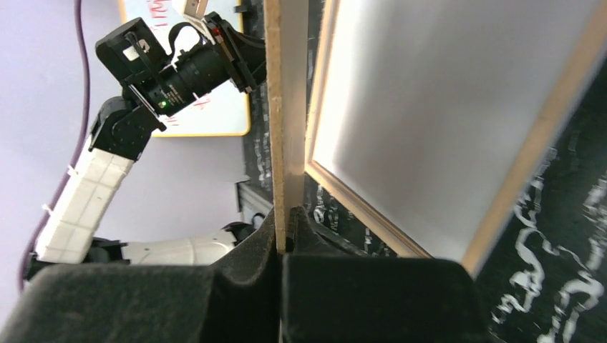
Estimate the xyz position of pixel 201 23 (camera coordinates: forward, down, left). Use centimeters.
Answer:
(39.4, -19.3, 13.1)

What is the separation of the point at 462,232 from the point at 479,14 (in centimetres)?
22.3

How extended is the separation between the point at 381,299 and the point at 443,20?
36.8cm

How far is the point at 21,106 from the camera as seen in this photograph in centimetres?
64.9

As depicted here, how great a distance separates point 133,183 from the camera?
0.799 meters

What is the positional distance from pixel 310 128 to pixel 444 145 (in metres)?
0.257

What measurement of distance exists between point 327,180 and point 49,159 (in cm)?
64.1

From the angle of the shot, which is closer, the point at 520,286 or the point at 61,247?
the point at 520,286

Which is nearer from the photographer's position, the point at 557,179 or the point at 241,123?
the point at 557,179

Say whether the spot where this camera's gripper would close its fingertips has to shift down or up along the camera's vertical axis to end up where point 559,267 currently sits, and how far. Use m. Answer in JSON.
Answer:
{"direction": "down", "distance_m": 0.065}

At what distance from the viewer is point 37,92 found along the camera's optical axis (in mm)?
658

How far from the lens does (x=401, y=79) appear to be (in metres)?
0.382

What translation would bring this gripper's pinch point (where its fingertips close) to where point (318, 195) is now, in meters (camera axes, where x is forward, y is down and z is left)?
(0.436, 0.021, -0.036)

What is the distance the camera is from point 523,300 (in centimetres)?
30.1

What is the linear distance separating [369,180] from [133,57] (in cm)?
35.1

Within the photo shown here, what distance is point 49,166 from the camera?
0.698 meters

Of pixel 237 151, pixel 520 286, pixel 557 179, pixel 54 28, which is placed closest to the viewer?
pixel 557 179

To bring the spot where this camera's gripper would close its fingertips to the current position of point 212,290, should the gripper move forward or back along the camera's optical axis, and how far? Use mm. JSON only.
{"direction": "back", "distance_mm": 115}

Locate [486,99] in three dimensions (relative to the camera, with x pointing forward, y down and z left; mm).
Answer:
(300, -73, -178)

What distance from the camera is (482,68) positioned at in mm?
298

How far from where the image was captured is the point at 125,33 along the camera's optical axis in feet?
1.174

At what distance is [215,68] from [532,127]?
36.7 cm

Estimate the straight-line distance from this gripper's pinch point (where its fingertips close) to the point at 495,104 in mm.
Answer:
254

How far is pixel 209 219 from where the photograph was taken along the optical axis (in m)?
0.962

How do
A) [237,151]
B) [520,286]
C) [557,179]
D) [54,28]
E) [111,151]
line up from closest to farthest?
1. [557,179]
2. [520,286]
3. [111,151]
4. [54,28]
5. [237,151]

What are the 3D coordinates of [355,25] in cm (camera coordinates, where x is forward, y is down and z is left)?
(43.1, -20.9, -7.2)

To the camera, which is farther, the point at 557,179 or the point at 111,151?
the point at 111,151
